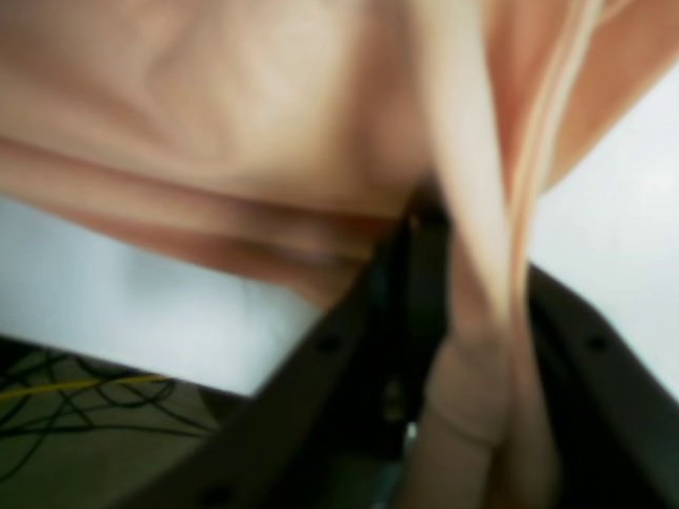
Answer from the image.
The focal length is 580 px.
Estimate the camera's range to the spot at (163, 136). Approx. 127 mm
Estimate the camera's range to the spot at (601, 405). Approx. 64 mm
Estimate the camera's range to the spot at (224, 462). Approx. 66 mm
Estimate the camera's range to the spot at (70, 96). Approx. 129 mm
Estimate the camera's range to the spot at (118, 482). Approx. 1103 mm
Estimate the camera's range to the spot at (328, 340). Approx. 89 mm
